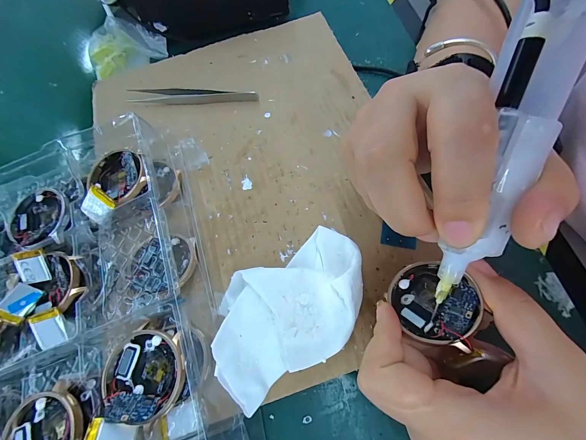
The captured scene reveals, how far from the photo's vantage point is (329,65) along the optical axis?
0.273 m

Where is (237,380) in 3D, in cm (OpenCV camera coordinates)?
(-3.1, 8.8, 14.9)

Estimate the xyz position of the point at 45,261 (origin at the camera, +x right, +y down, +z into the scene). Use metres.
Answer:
(-0.162, 0.028, 0.179)

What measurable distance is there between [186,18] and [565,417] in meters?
0.404

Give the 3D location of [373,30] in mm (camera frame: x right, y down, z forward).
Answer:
(88, -207, 307)

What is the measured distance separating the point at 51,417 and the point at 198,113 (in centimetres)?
23.7

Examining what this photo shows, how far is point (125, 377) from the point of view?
14.8 cm

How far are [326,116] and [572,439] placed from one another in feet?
0.773

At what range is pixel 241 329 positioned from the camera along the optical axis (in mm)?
163

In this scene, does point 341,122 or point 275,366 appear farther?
point 341,122

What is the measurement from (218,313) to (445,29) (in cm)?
30.1

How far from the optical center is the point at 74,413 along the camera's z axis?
0.145 metres

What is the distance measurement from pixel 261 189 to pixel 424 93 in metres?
0.133

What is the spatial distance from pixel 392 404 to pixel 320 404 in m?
0.068

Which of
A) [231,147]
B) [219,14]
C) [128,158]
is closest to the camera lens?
[128,158]

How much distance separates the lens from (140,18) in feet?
0.959

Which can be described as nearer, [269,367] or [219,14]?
[269,367]

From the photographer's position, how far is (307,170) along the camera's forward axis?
0.734ft

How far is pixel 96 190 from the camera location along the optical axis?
7.16 inches

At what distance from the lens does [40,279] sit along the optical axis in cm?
17.9

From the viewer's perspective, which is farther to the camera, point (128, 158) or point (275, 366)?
point (128, 158)

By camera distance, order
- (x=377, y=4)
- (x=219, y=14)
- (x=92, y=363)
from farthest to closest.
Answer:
1. (x=377, y=4)
2. (x=219, y=14)
3. (x=92, y=363)

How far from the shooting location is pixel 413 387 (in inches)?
4.46
